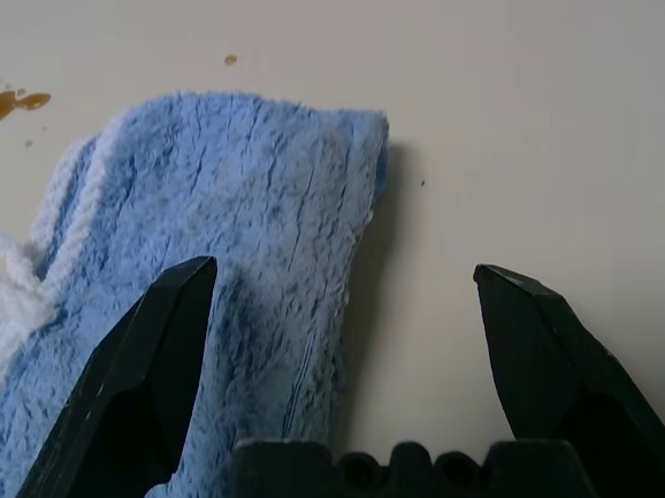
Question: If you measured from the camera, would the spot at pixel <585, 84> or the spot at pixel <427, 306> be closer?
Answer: the spot at pixel <427, 306>

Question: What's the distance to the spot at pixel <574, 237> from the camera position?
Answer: about 5.4 inches

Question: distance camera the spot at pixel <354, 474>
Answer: about 2.5 inches

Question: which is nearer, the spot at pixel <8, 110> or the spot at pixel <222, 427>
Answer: the spot at pixel <222, 427>

